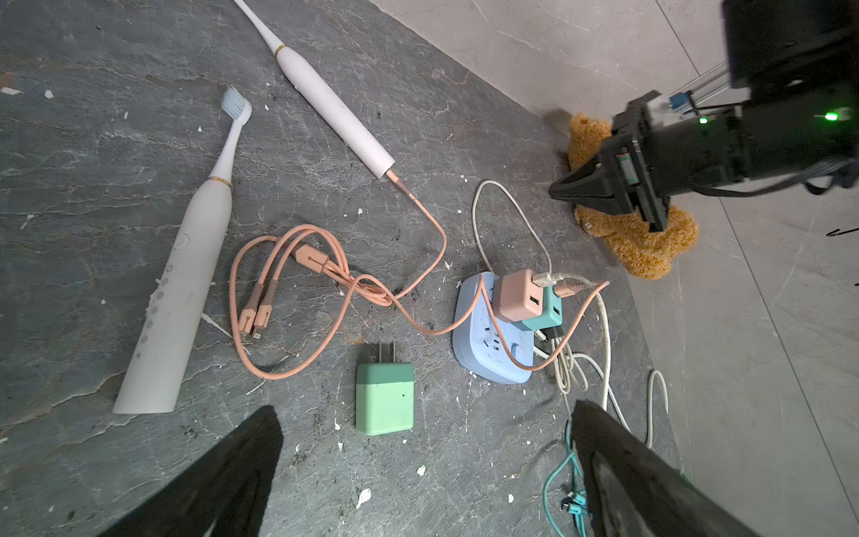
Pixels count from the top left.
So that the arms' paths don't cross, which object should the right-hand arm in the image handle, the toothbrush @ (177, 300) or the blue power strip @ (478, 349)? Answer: the blue power strip
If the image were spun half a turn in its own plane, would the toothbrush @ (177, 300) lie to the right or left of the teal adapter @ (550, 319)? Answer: right
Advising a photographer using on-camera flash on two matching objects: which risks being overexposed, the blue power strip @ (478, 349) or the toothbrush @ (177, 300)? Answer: the toothbrush
